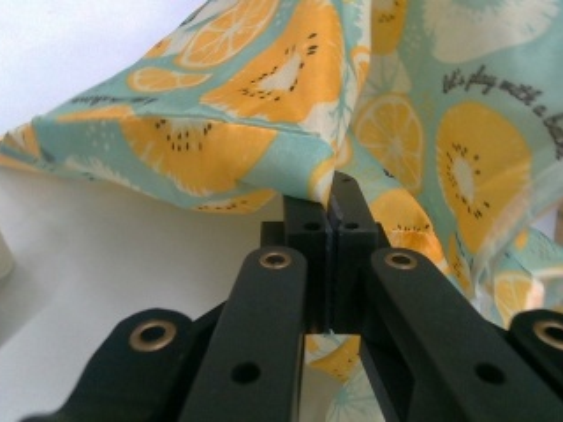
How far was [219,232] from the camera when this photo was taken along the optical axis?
0.750ft

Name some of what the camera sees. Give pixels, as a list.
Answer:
- bag [285, 132]

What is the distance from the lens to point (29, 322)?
0.173 meters

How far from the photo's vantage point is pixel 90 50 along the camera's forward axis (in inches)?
10.53

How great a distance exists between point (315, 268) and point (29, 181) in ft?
0.611

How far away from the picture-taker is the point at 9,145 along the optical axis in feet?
0.604

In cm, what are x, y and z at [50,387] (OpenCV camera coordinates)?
(-9.8, 7.5, 16.4)

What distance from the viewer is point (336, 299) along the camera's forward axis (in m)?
0.090

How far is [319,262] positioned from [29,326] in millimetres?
153

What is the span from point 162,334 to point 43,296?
0.150 meters

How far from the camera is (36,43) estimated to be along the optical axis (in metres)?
0.254

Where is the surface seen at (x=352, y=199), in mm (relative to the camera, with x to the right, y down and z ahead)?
(19, -3, 100)

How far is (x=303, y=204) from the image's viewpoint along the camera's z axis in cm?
9.9

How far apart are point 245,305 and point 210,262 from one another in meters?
0.157

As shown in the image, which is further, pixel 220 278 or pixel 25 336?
pixel 220 278

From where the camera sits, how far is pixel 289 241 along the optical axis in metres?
0.088

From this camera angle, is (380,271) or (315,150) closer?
(380,271)

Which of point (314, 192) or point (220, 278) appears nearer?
point (314, 192)
